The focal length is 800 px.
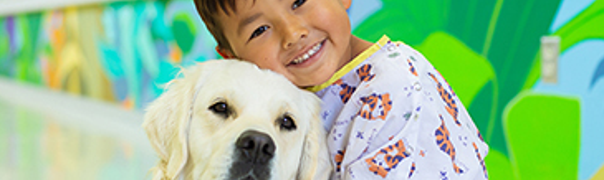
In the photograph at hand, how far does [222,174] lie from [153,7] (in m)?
4.04

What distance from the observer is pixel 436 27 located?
2.67 meters

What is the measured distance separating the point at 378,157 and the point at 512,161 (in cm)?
142

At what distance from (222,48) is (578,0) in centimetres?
117

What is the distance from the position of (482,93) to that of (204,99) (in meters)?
1.55

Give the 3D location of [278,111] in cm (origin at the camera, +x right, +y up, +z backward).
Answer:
(-3, -3, -116)

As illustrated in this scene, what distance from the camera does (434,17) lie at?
8.78ft

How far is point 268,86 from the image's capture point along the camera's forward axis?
1.17 metres

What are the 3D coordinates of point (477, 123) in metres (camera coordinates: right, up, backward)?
(0.56, -0.11, -2.59)

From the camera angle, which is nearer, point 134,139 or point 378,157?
point 378,157

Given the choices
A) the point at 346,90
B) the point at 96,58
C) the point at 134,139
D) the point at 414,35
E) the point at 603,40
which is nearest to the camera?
the point at 346,90

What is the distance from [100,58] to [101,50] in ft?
0.23

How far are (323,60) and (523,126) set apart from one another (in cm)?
127

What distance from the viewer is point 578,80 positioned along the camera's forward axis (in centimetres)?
225

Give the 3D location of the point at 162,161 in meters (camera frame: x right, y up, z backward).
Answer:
(-0.21, -0.11, -1.20)

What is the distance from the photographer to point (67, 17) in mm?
6583

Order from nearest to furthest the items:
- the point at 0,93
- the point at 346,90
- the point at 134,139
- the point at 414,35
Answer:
the point at 346,90
the point at 414,35
the point at 134,139
the point at 0,93

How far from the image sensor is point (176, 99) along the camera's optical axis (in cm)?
119

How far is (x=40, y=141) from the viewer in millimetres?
4208

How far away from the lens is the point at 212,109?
45.6 inches

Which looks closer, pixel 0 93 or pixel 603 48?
pixel 603 48

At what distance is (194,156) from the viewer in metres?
1.14
